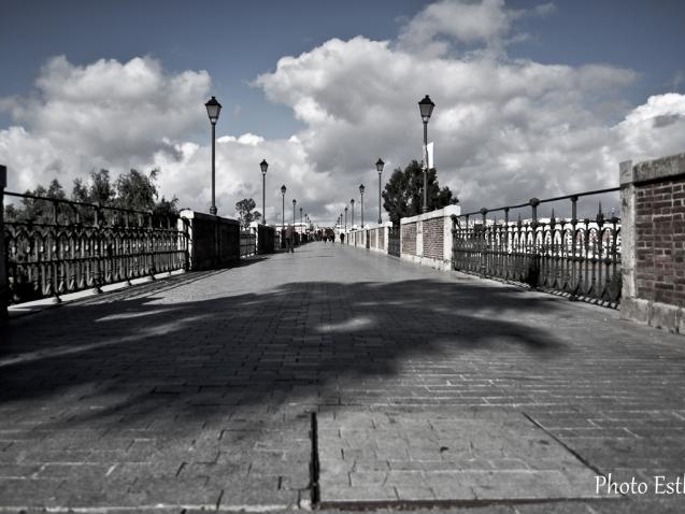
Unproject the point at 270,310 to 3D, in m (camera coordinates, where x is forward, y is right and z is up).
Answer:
(7.76, -1.09, -0.80)

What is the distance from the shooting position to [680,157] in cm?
594

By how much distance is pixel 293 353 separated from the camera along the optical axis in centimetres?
494

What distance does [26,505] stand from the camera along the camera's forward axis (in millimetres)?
2142

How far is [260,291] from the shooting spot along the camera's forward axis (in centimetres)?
1026

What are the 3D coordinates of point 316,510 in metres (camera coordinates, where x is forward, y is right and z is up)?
(2.14, -0.11, -1.05)

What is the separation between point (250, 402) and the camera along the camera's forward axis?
3467 mm

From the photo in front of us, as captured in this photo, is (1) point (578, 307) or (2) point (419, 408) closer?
(2) point (419, 408)

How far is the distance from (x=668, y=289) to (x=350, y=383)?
4.42 metres

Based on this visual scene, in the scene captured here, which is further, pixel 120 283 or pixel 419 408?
pixel 120 283

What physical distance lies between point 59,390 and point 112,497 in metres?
1.87

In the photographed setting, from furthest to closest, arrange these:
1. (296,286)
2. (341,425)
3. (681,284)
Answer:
(296,286) → (681,284) → (341,425)

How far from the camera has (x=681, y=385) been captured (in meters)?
3.99

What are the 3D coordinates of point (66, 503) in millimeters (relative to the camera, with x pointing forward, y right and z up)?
(2162, -1173, -1047)

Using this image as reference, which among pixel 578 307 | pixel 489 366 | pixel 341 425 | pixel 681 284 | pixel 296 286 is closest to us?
pixel 341 425

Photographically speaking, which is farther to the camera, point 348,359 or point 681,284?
point 681,284

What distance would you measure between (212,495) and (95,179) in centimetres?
7754

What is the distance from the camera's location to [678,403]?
3547 millimetres

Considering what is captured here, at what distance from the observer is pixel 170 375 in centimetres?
413

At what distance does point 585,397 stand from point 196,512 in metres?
2.78

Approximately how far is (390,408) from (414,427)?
388 millimetres

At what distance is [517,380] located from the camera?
4.11 meters

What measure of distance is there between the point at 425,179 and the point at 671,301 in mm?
15302
